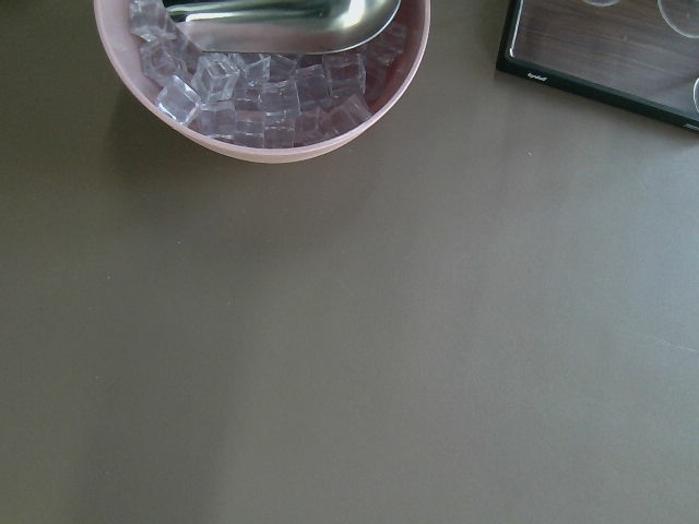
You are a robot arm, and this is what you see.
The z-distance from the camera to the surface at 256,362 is 14.3 in.
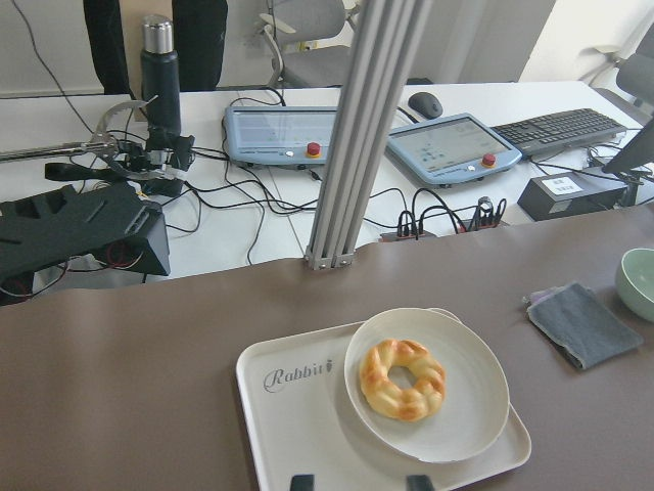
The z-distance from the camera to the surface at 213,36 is 51.2 in.
